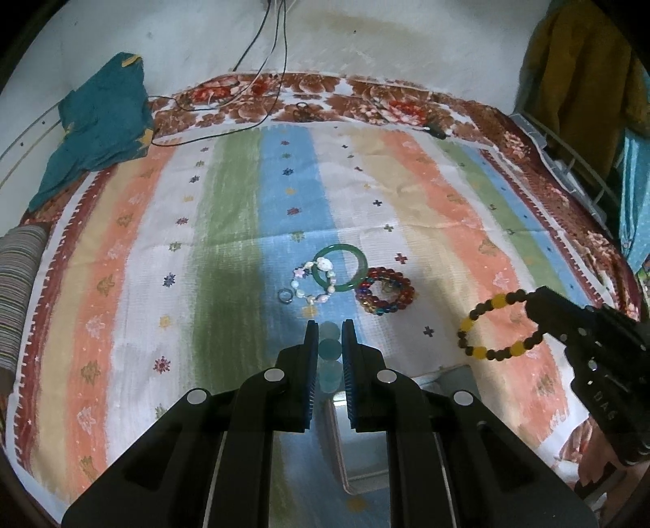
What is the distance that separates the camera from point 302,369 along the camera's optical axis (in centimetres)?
8.2

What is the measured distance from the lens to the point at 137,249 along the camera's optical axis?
0.31 meters

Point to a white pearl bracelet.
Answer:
[313, 284]

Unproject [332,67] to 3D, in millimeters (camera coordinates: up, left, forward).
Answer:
(742, -13, 706)

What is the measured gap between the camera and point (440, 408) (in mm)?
62

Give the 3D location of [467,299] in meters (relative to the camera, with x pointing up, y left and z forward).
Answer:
(-0.047, -0.205, 0.330)

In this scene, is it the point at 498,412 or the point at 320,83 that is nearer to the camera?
the point at 498,412

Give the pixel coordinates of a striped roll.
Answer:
[18,293]

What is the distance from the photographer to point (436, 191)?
1.563ft

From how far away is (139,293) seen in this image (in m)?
0.27

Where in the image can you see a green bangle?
[360,268]

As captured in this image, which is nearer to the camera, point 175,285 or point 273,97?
point 175,285

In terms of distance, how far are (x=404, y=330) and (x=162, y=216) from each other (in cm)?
41.9

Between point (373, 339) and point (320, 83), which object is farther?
point (320, 83)

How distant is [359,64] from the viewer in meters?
0.70

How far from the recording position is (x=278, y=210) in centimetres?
38.9

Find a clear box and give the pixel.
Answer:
[366,439]

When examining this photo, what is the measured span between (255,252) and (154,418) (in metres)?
0.26

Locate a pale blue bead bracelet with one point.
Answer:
(329, 351)

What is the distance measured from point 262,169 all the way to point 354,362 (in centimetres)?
45.4

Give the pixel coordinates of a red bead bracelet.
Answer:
(386,291)

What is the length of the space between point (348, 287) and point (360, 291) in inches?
0.64

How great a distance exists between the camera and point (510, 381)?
25.5cm
